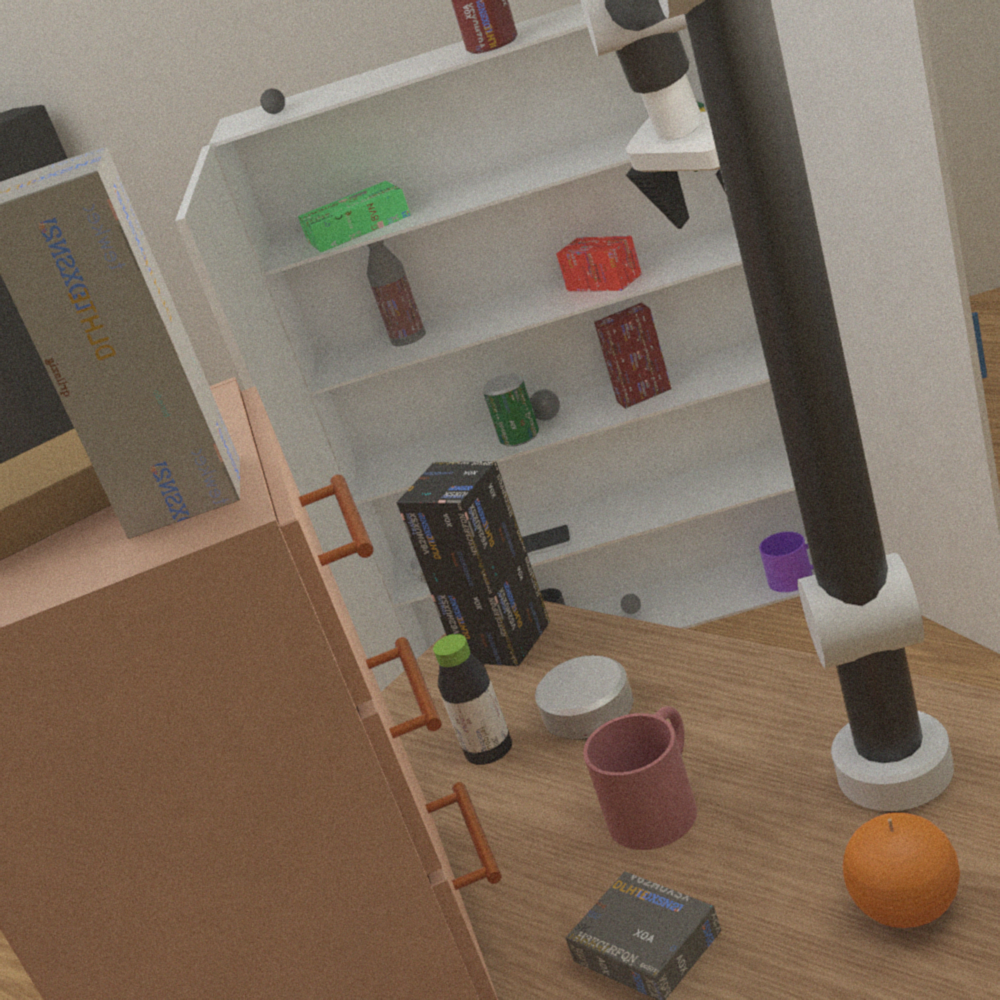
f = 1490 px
**distance camera the bottle @ (471, 702)**
approx. 4.3 feet

**distance camera the can @ (583, 696)**
approx. 4.3 feet

**Determine whether the spot at pixel (546, 781) or the spot at pixel (879, 576) is closer to the camera.**
the spot at pixel (879, 576)

**Report the depth value at the spot at pixel (613, 957).**
approx. 3.5 feet

**Tell which is farther away: the box @ (475, 559) or the spot at pixel (909, 741).**
the box @ (475, 559)

**Tell me the distance from the camera to the spot at pixel (957, 590).**
approx. 8.1 feet

**How far away from the viewer does the spot at pixel (529, 467) sit?**
approx. 9.1 feet

**The spot at pixel (606, 755) — depth?**
approx. 4.0 feet

